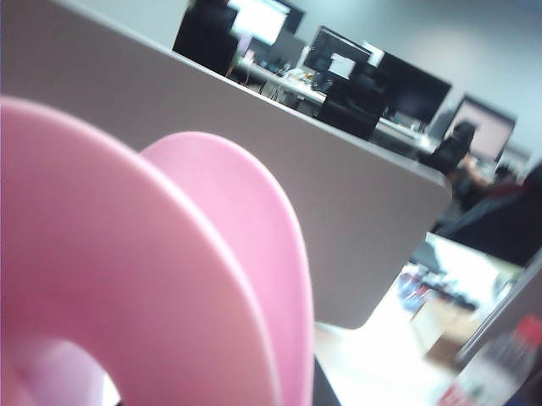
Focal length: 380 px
> i need the depth for the surface at 483,125
about 305.7cm
> Tell me the distance from the camera to the partition at 322,229.
about 60.9cm
> Which sits further from the lens, the surface at 504,74 or the surface at 111,101?
the surface at 504,74
> Is it more than 100cm from the camera to the surface at 405,348? Answer yes or no.
no
> Depth to the surface at 322,211, please.
about 59.2cm
> Which of the surface at 296,189 and the surface at 483,79 is at the greater distance from the camera?
the surface at 483,79
> What's the straight distance from the partition at 322,229 over to the surface at 483,125?
about 297.5cm
